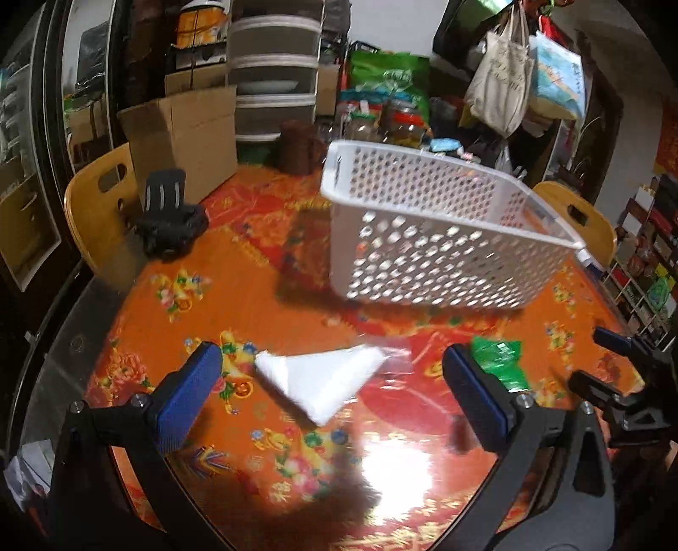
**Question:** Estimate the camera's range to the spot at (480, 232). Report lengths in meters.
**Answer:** Close to 0.187 m.

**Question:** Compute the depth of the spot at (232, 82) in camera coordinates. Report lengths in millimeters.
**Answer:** The depth is 475 mm.

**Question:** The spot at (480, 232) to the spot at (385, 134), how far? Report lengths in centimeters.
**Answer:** Close to 45.8 cm.

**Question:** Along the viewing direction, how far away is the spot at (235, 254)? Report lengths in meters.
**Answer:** 0.318 m, roughly.

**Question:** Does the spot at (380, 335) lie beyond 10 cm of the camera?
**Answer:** Yes

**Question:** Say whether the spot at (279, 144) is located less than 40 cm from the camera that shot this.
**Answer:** No

